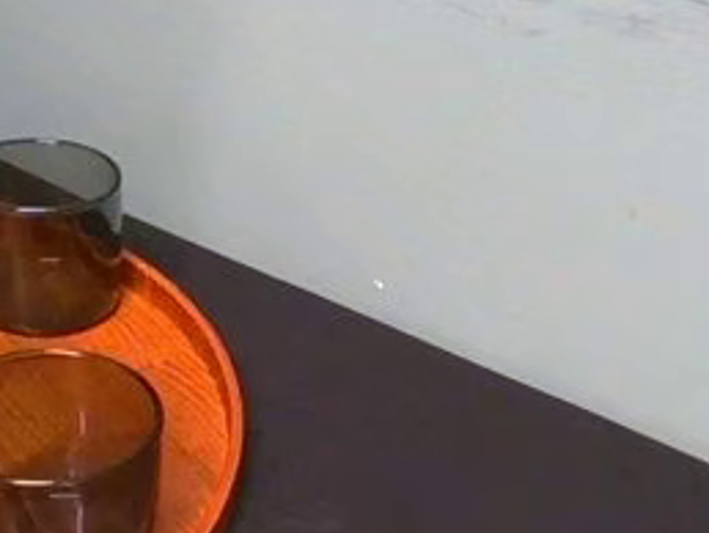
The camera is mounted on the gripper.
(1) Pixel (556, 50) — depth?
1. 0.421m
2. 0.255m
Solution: 1. 0.421m
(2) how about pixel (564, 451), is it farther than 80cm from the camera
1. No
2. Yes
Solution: 1. No
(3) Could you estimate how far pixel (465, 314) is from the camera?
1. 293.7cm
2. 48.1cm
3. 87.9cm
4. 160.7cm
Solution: 2. 48.1cm
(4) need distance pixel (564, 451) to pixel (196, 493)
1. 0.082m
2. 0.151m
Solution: 2. 0.151m
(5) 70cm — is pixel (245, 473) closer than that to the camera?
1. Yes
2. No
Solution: 1. Yes
